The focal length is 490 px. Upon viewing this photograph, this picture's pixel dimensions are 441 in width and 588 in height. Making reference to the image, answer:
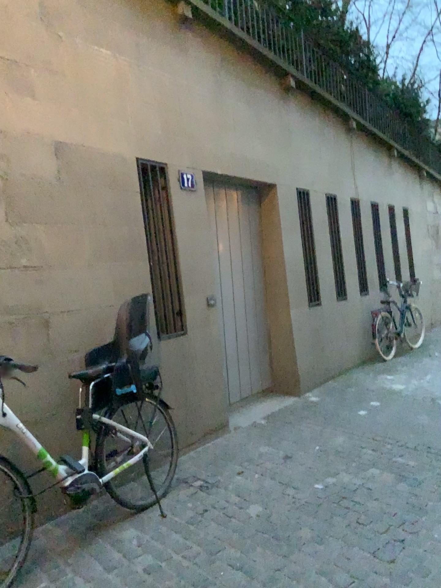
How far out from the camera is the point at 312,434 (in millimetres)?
4051

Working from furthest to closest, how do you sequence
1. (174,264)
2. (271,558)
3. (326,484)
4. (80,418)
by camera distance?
(174,264), (326,484), (80,418), (271,558)

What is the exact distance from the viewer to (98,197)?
135 inches

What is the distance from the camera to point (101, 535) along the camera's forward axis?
2.67 metres

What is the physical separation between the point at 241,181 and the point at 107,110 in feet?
5.86

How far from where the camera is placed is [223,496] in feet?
9.94

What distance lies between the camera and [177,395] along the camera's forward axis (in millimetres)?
3896

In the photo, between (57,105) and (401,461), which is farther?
(401,461)

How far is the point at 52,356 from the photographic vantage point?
9.90ft

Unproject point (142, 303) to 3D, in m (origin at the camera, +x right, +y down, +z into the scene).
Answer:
(-0.55, 0.11, 3.50)

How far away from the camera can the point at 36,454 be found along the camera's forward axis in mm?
2523

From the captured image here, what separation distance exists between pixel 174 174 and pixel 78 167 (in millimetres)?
1022

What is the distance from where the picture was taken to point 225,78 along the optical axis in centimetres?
486

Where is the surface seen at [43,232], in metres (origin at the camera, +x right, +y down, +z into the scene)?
(-1.09, -0.35, 3.03)

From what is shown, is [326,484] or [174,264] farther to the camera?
[174,264]

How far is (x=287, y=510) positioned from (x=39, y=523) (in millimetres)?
1361

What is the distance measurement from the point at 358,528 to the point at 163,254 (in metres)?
2.39

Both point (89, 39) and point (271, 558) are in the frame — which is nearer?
point (271, 558)

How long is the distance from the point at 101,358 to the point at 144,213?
130cm

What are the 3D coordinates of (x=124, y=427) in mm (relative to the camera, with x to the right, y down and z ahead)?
(-597, 874, 3053)

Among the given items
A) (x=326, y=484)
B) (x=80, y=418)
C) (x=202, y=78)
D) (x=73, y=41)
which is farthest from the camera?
(x=202, y=78)

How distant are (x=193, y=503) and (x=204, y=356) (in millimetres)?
1361

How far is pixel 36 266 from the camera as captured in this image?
2.97m
